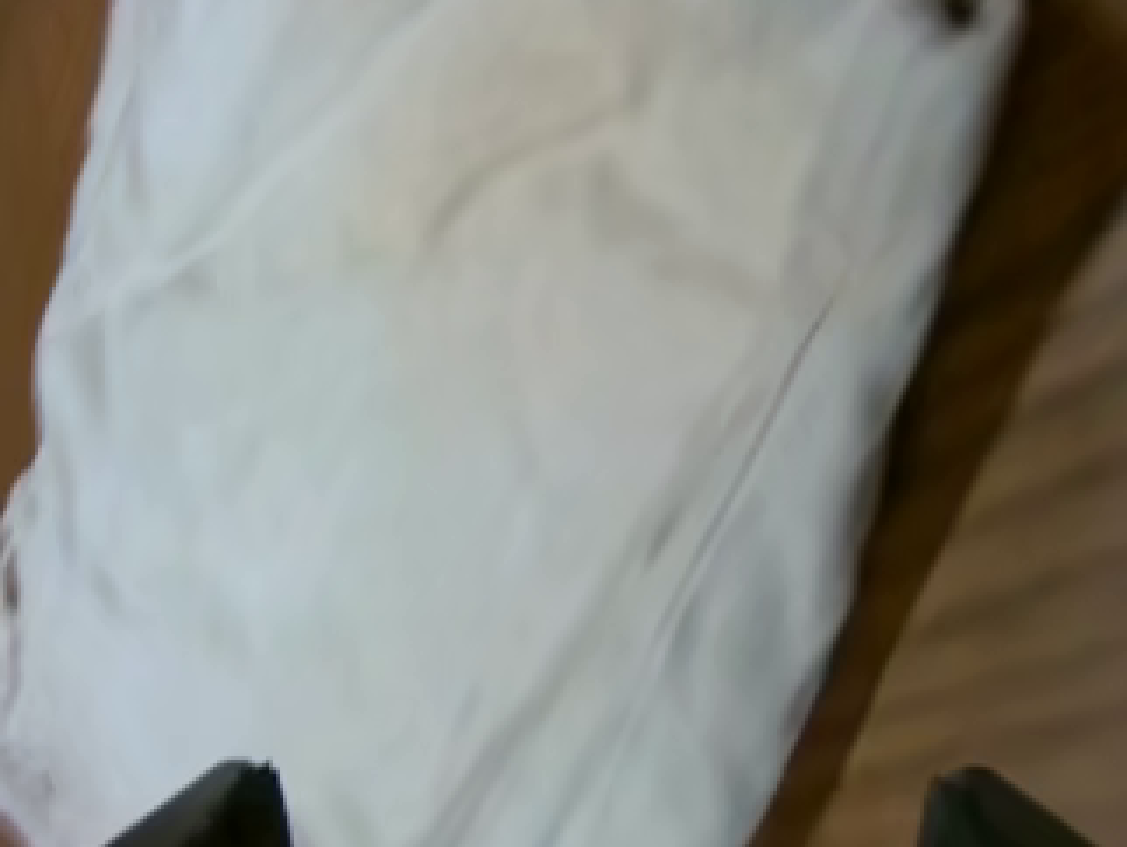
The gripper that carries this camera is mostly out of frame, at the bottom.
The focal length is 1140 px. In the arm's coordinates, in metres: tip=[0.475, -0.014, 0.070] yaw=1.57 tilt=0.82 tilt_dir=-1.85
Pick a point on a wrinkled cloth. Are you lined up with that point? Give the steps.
Wrinkled cloth: pixel (558, 50)
Going straight down, the gripper lands at: (1030, 584)
Offset right in the image ≈ -0.085 m
Offset up in the image ≈ 0.070 m
Image right, in the arm's axes = (cos(yaw), sin(yaw)) = (cos(1.57), sin(1.57)) = (0.001, 1.000)
Image up, in the arm's axes = (-sin(yaw), cos(yaw)) = (-1.000, 0.001)
Move = offset right · image right + offset up · image up = -0.085 · (0.001, 1.000) + 0.070 · (-1.000, 0.001) = (-0.070, -0.085) m
Goal = tip + move = (0.475, -0.014) + (-0.070, -0.085) = (0.405, -0.099) m
Length of the move = √((-0.070)² + (-0.085)²) = 0.110 m
Lined up (within 0.02 m)? 0.110 ≥ 0.02, so no
